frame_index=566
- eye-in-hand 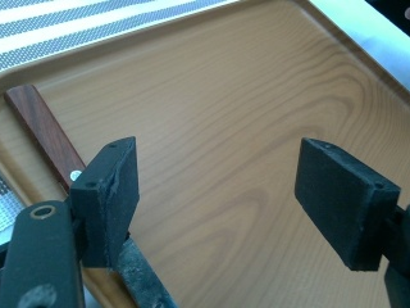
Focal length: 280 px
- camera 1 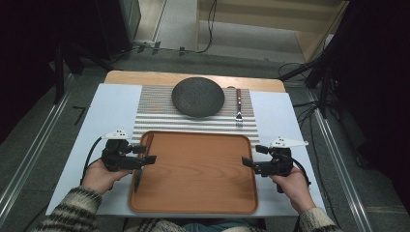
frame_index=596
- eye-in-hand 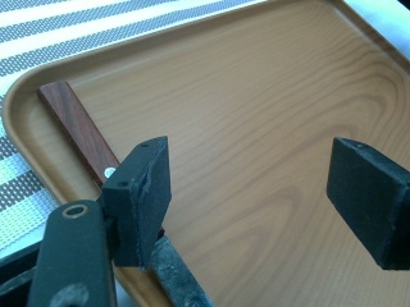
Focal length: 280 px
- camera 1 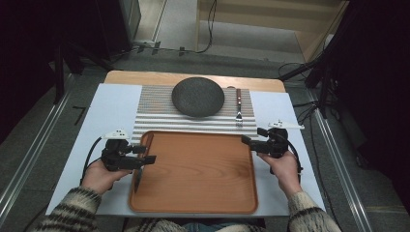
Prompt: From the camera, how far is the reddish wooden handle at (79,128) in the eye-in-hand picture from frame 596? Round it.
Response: 14 centimeters.

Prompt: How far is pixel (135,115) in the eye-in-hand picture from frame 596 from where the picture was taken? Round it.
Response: 17 centimeters.

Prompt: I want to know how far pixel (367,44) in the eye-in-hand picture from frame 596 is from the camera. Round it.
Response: 32 centimeters.

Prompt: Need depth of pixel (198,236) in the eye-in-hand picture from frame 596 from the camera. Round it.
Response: 14 centimeters.

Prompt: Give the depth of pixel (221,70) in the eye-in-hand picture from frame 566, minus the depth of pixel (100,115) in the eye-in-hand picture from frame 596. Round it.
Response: 7 centimeters.

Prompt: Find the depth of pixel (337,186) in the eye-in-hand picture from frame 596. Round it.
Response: 10 centimeters.

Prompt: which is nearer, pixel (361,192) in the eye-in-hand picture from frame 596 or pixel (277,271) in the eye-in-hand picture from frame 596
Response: Pixel (361,192) in the eye-in-hand picture from frame 596.

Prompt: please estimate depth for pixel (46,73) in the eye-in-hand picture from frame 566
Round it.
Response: 16 centimeters.

